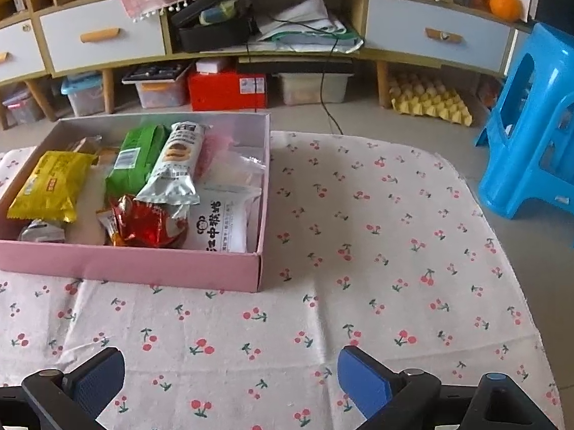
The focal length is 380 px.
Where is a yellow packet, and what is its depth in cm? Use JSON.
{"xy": [49, 195], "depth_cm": 29.3}
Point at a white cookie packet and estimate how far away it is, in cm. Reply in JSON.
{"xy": [218, 221], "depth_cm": 29.7}
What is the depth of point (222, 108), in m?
1.064
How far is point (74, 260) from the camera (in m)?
0.284
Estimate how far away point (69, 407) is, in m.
0.073
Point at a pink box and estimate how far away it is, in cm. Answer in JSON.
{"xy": [193, 269], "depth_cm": 27.6}
